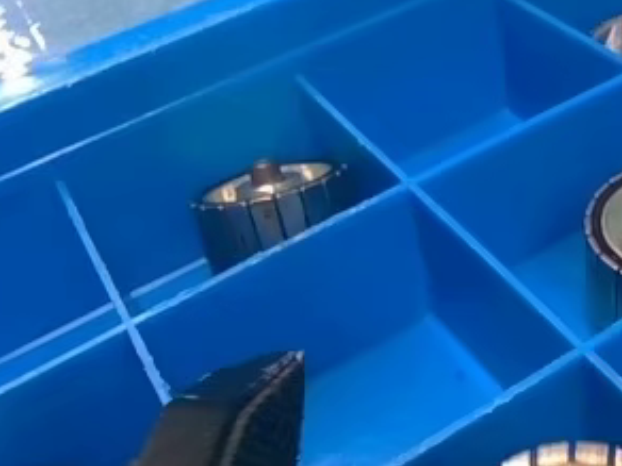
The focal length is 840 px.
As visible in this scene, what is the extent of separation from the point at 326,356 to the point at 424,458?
5.3 centimetres

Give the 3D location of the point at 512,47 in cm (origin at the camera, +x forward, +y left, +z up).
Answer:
(21.0, -5.1, 4.7)

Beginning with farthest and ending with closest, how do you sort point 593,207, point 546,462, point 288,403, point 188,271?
point 188,271
point 593,207
point 546,462
point 288,403

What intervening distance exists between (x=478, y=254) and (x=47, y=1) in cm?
27.3

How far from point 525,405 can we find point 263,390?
2.09 inches

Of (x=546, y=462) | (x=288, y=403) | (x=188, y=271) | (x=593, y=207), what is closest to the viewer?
(x=288, y=403)

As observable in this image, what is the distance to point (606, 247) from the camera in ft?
0.512

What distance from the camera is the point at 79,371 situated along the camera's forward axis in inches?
5.79

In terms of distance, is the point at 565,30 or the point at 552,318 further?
the point at 565,30

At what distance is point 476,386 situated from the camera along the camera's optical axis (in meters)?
0.166

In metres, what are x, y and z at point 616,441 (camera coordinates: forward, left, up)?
(0.128, -0.049, -0.033)

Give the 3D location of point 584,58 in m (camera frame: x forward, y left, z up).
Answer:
(0.193, -0.064, 0.041)

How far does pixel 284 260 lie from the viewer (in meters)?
0.157

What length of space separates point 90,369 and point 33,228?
0.146 feet

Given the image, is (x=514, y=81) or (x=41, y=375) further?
(x=514, y=81)

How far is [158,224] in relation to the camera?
0.192 metres

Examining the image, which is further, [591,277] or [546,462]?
[591,277]

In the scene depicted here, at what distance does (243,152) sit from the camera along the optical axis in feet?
0.638

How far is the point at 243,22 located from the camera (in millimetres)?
184

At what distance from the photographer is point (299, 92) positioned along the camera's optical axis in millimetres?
195

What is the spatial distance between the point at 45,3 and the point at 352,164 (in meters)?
0.228

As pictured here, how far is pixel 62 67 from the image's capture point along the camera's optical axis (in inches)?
6.95

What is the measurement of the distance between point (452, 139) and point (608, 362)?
3.83 inches
